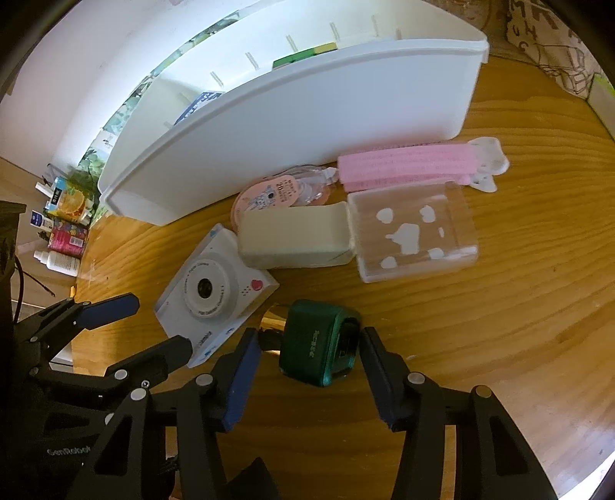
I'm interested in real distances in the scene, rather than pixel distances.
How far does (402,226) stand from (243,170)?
0.11 m

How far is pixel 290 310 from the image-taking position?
4.04 inches

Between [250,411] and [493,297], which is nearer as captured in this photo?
[493,297]

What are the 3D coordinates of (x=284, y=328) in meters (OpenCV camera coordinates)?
(-0.012, 0.025, 0.102)

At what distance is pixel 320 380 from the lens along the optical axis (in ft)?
0.30

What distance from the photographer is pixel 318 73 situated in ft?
0.25

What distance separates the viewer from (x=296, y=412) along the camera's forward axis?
0.13 meters

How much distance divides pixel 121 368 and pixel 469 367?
6.90 inches

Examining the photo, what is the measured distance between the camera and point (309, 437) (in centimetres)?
12.0

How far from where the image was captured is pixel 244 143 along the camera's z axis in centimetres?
12.0

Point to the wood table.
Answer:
(518, 327)

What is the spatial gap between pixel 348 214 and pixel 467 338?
92mm

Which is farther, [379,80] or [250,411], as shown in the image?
[250,411]

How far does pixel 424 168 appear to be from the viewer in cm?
11.1

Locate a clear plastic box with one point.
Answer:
(413,234)

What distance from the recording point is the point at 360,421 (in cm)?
11.4

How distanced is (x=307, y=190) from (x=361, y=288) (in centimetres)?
6.7

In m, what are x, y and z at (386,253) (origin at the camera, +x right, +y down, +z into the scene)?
(0.041, -0.010, 0.127)

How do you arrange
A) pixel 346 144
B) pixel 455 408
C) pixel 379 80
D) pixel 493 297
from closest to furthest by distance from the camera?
pixel 455 408, pixel 379 80, pixel 493 297, pixel 346 144
